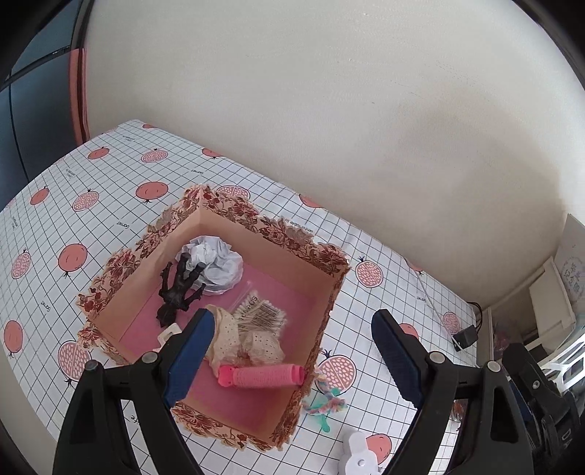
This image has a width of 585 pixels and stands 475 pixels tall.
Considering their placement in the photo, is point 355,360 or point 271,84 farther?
point 271,84

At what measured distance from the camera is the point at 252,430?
0.209 m

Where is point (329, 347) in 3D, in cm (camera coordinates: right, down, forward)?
(5.8, 14.5, 31.4)

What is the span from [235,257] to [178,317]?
0.387ft

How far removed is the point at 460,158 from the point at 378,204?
230mm

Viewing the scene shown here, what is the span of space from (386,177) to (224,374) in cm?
48.0

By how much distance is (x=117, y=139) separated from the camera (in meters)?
0.462

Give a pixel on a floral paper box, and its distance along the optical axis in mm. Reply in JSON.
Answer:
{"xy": [279, 231], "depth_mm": 287}

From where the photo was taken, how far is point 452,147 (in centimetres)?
33.5

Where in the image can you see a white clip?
[169, 333]

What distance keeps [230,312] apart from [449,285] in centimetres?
60.4

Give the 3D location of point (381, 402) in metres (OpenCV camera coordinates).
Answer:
(0.141, 0.237, 0.274)

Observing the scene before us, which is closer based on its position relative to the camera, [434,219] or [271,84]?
[271,84]

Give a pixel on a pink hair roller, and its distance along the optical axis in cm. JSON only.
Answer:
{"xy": [261, 376], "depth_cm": 19.6}

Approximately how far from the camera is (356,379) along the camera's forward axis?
290 mm

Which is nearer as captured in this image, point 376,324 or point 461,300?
point 376,324

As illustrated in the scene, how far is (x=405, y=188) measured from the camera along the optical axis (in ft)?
1.466

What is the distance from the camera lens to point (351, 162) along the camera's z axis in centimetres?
46.6

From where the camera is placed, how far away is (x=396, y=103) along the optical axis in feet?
1.101

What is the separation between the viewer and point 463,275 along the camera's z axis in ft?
1.628
